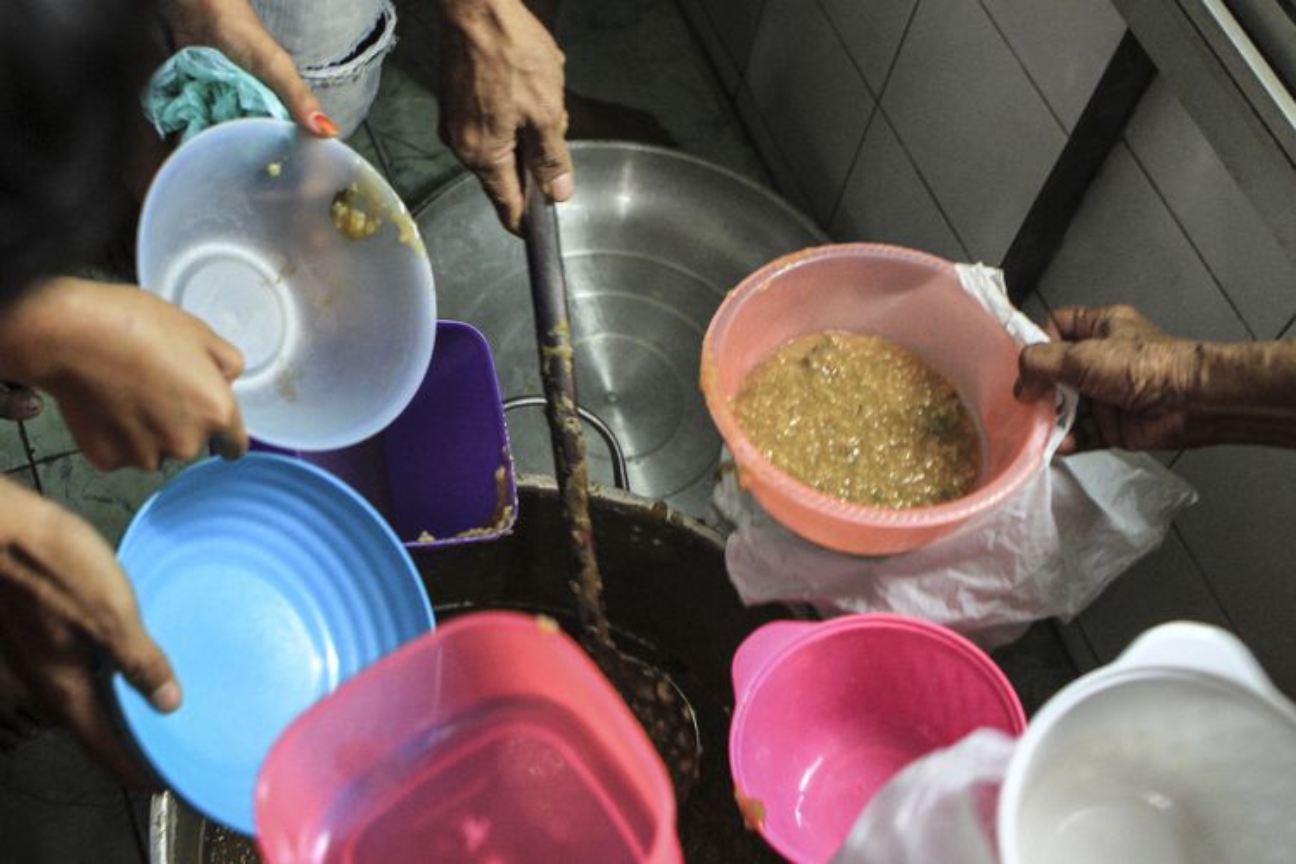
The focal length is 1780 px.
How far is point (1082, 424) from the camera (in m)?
1.08
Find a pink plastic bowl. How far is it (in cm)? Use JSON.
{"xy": [902, 320], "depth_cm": 115.2}
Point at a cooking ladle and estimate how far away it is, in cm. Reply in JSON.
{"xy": [572, 489], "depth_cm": 109.2}
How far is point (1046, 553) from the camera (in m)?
1.09
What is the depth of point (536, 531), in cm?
117.3
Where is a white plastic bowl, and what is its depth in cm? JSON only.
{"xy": [294, 280], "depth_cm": 103.8}
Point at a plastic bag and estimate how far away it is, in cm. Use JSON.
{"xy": [989, 546], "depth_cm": 108.5}
